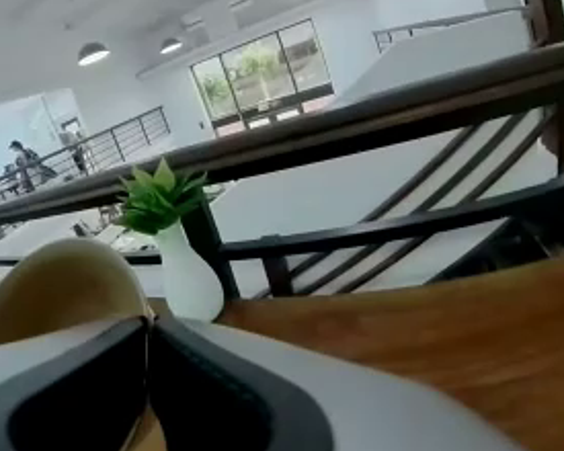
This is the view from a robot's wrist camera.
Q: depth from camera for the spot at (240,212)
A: Approximately 2.44 m.
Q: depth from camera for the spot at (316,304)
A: Approximately 0.56 m.
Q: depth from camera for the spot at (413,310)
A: Approximately 0.50 m.
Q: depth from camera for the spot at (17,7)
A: Approximately 2.82 m.
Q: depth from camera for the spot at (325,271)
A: Approximately 2.53 m.
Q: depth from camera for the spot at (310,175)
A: Approximately 2.21 m.
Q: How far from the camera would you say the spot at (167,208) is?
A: It's about 0.45 m away.
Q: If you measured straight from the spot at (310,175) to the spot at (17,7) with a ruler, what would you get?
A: roughly 5.10 m
